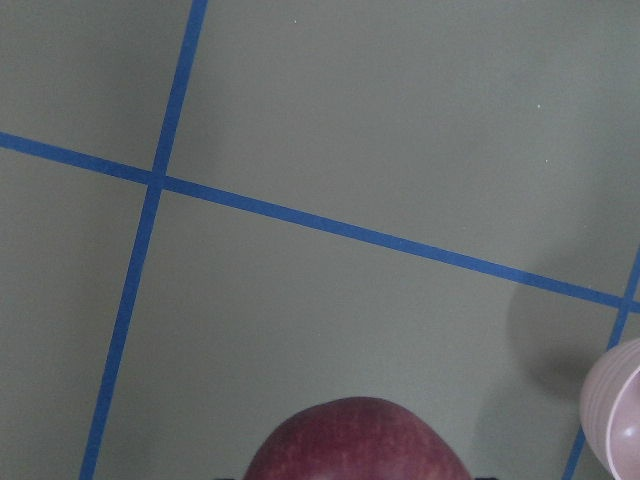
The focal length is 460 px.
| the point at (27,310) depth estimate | 33.4 centimetres |
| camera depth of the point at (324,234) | 35.8 centimetres |
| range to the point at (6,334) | 33.4 centimetres |
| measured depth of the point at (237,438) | 36.9 centimetres |
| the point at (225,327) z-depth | 35.6 centimetres |
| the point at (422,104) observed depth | 35.5 centimetres |
